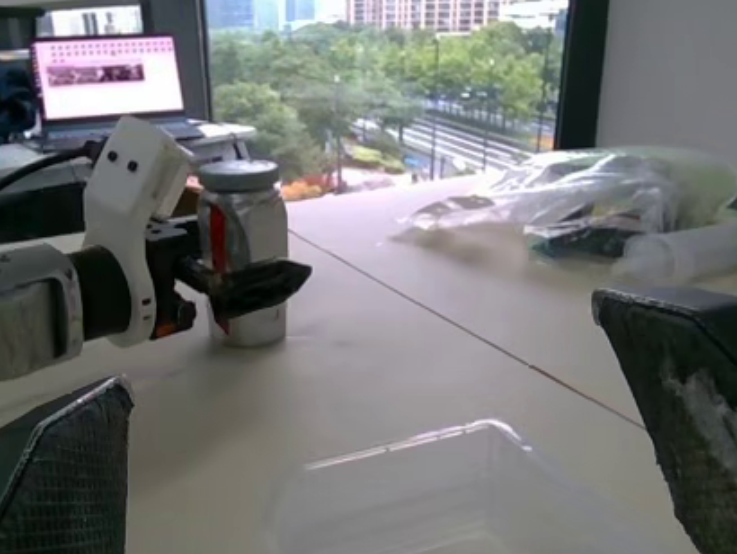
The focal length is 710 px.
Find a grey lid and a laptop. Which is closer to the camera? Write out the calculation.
Grey lid: pixel (239, 175), depth ≈ 43.1 cm
Laptop: pixel (92, 80), depth ≈ 160.3 cm
Compare the depths: 43.1 < 160.3
Closer: grey lid
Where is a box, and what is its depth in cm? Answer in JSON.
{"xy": [432, 551], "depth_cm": 27.7}
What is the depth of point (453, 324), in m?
0.479
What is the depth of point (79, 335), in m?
0.358
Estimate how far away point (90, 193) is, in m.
0.371
